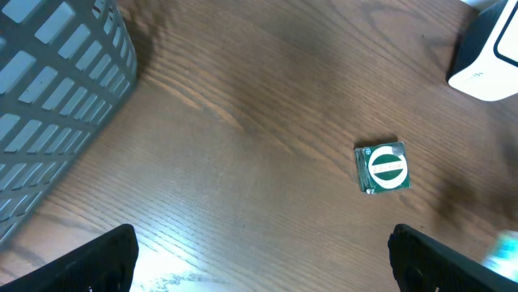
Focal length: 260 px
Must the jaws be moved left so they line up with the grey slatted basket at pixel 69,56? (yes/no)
Yes
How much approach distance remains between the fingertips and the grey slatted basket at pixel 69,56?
111mm
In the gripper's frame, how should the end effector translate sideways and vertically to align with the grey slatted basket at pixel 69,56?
Left by 127mm / up by 50mm
